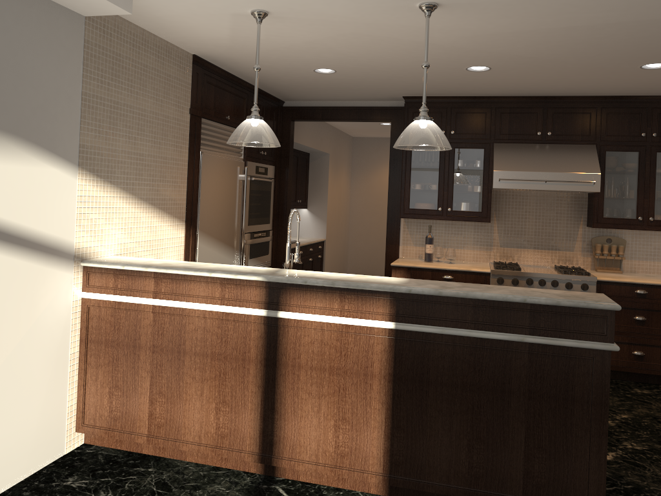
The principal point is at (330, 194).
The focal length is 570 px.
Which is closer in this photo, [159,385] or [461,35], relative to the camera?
[159,385]

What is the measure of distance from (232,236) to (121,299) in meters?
2.12

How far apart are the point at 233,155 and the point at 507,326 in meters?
3.31

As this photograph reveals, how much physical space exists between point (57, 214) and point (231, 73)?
2.41m

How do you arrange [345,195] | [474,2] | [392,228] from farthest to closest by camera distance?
[345,195] > [392,228] > [474,2]

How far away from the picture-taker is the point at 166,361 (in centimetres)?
317

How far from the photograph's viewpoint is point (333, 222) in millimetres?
8817

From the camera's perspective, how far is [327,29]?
143 inches

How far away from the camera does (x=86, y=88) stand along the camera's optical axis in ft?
10.8

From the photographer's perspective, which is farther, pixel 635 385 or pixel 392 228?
pixel 392 228

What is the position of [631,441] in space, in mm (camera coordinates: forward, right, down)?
(3754, 1983, 1628)

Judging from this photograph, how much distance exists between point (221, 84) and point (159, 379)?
2670 mm

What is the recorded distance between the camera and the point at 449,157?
18.9 ft

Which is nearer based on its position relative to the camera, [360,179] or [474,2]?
[474,2]

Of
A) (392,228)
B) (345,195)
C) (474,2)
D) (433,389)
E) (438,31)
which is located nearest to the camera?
(433,389)

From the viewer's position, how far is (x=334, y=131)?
863 cm

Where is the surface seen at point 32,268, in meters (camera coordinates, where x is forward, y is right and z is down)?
(2.94, -1.54, 0.38)

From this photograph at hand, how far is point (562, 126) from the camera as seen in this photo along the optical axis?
18.0ft

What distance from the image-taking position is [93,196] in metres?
3.38

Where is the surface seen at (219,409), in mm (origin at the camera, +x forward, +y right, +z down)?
(3090, -600, 1165)

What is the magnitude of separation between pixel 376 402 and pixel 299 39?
2381 millimetres

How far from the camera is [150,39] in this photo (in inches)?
153

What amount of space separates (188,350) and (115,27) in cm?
200
